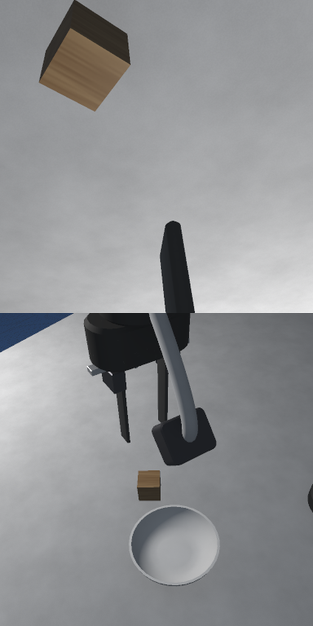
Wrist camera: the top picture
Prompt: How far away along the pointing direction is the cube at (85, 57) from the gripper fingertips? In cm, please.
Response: approximately 9.6 centimetres

